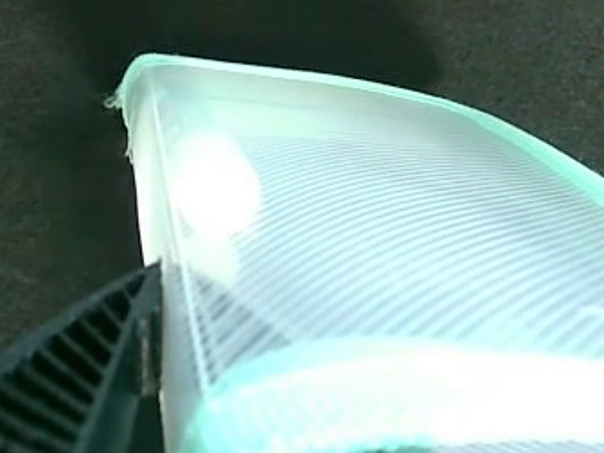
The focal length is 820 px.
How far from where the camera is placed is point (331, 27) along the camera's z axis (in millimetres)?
231

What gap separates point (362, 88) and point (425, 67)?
0.020 metres

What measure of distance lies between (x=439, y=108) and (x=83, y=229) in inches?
4.30

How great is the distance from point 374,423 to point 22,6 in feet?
0.534

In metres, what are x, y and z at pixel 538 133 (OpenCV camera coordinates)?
(0.071, -0.028, 0.255)

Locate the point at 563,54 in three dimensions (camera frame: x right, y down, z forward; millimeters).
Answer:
(78, -51, 250)

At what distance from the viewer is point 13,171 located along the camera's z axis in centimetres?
22.1

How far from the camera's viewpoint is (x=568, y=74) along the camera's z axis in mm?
252

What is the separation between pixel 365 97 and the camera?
23.2 centimetres

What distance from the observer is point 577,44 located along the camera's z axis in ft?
0.819

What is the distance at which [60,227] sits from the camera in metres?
0.228

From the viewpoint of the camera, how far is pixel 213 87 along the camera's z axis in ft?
0.699

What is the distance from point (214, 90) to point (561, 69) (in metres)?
0.108

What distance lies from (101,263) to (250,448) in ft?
0.506

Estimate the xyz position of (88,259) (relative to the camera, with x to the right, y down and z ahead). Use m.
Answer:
(-0.061, 0.010, 0.233)

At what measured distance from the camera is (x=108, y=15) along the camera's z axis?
0.706 feet

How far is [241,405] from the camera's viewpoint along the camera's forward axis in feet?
0.312
